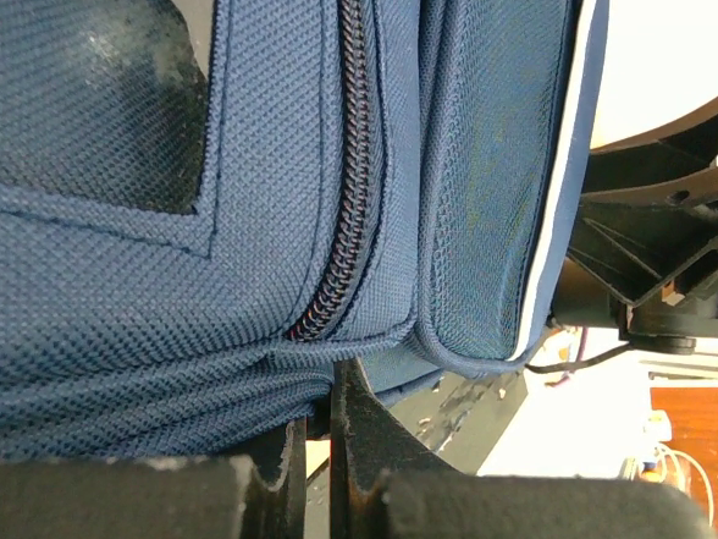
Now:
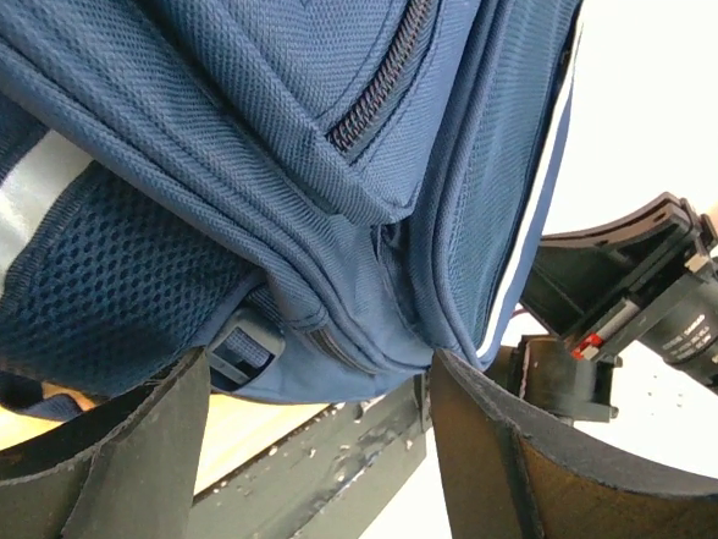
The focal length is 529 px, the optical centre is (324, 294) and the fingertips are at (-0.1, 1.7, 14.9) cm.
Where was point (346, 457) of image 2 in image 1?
[428, 430]
